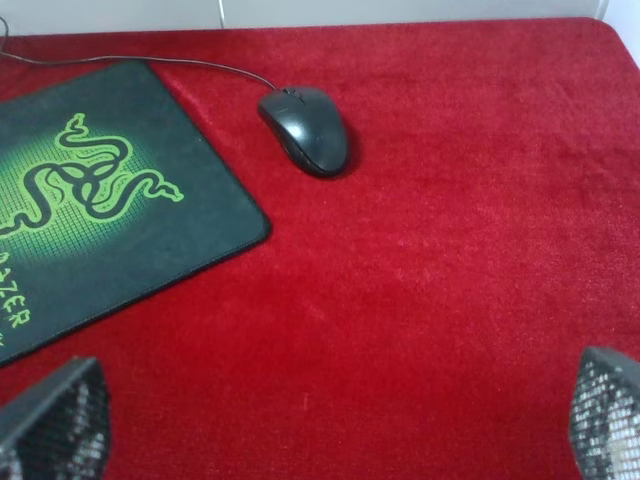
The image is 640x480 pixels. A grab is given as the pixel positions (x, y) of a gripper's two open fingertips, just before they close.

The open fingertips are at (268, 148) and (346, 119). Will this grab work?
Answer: Yes

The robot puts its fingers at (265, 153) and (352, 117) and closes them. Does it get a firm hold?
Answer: Yes

